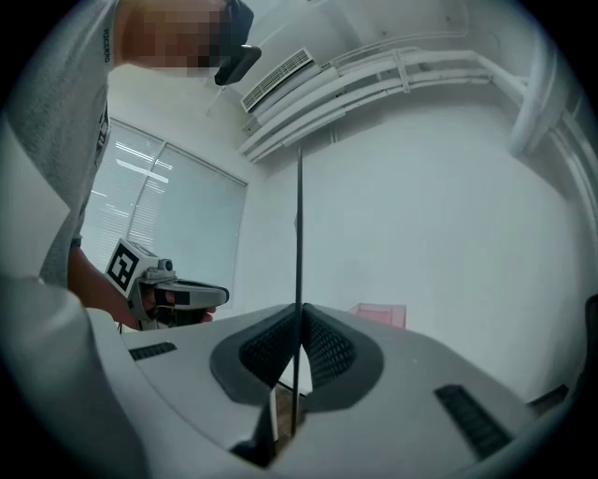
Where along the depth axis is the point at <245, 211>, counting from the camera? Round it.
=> About 1.6 meters
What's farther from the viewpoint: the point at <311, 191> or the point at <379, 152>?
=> The point at <311, 191>
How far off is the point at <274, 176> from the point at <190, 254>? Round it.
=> About 1.4 meters
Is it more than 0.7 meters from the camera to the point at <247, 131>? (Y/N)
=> Y
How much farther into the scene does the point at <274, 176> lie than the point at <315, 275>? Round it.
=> About 0.7 meters
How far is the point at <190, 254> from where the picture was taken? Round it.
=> About 1.1 meters
